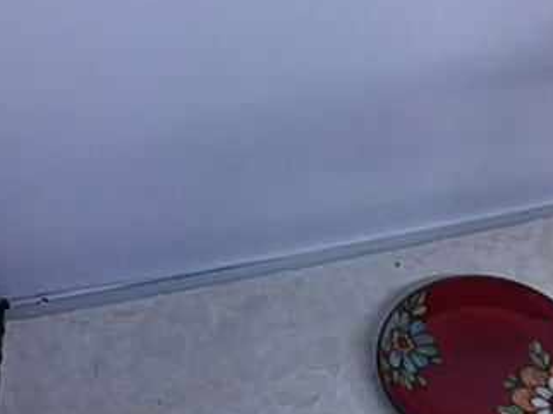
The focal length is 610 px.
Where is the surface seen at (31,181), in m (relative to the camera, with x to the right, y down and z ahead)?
(-0.189, -0.020, 0.444)

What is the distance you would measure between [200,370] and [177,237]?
0.120m

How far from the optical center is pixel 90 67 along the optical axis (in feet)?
1.309

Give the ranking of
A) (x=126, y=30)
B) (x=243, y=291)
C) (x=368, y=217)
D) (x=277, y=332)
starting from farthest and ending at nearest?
(x=368, y=217), (x=243, y=291), (x=277, y=332), (x=126, y=30)

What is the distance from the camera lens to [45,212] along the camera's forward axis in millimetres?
464

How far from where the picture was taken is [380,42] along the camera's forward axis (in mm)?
424

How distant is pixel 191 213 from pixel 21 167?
14.1 centimetres

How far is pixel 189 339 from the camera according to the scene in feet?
1.481

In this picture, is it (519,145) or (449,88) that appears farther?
(519,145)

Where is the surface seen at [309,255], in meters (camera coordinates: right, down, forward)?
(0.029, 0.042, 0.527)

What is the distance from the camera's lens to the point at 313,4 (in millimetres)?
400

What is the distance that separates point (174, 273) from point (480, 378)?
10.66 inches

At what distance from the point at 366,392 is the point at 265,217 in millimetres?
172

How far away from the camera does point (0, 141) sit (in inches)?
16.48

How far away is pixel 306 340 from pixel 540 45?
11.70 inches

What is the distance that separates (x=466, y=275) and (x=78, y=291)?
13.16 inches

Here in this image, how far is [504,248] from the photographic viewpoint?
504 mm

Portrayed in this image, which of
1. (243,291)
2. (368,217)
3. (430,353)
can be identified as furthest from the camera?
(368,217)

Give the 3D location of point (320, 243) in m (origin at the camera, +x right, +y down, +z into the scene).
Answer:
(0.038, 0.032, 0.533)

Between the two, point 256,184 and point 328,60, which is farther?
point 256,184

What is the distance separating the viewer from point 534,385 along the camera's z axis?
385 mm

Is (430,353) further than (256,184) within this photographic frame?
No

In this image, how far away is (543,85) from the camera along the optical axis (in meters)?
0.468
